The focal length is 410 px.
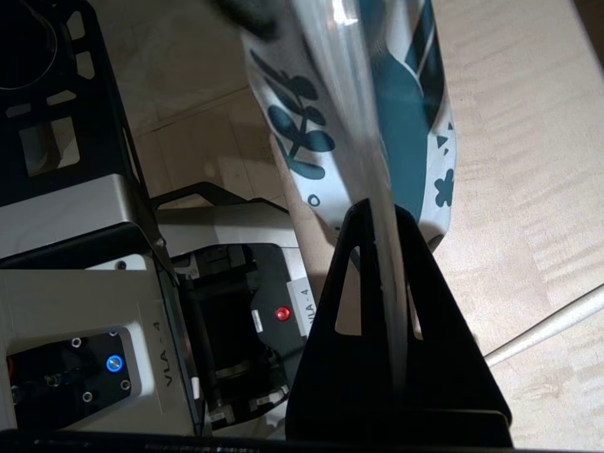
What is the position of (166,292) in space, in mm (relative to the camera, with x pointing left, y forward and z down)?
(135, 427, 66)

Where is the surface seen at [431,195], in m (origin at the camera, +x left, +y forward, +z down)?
(-0.042, 0.128, -0.010)

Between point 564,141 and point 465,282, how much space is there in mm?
103

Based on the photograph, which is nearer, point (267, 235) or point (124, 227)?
point (124, 227)

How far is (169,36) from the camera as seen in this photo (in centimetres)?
117.4

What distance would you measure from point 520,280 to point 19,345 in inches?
11.21

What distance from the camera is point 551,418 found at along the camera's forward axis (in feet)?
0.681

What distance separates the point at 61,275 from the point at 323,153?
0.249 metres

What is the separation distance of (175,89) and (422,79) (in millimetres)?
1149

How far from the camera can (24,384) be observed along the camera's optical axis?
0.389 m

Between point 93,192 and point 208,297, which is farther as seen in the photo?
point 208,297

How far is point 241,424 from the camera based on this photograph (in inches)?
28.84

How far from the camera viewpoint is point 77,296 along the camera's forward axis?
0.302 meters

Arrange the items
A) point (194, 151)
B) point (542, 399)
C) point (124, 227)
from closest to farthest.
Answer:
1. point (542, 399)
2. point (124, 227)
3. point (194, 151)

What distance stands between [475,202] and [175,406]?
0.317 metres

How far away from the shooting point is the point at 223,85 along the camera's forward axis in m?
1.112

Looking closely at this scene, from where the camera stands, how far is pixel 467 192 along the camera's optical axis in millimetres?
232

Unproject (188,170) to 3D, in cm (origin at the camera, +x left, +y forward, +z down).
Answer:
(29.3, 110.2, -14.8)

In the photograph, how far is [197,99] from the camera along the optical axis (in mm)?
1125

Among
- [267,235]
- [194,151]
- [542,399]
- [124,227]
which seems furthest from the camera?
[194,151]

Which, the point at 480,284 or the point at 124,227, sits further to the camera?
the point at 124,227

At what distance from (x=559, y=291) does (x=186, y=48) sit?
1171mm

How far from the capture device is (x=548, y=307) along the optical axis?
0.216m
